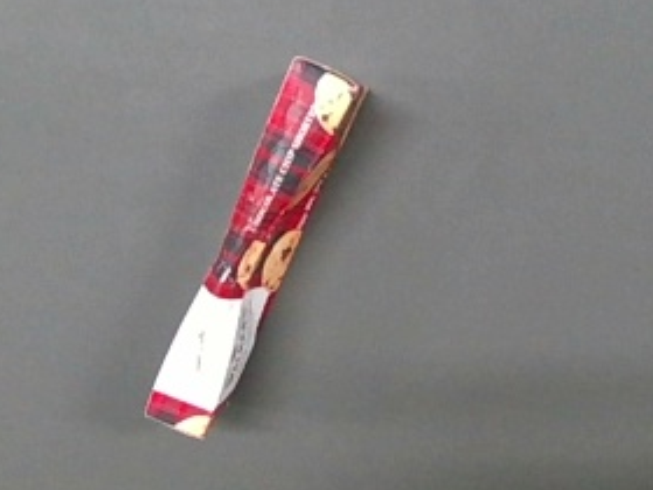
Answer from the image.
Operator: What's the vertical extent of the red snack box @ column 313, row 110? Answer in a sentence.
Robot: It's 8.6 cm tall.
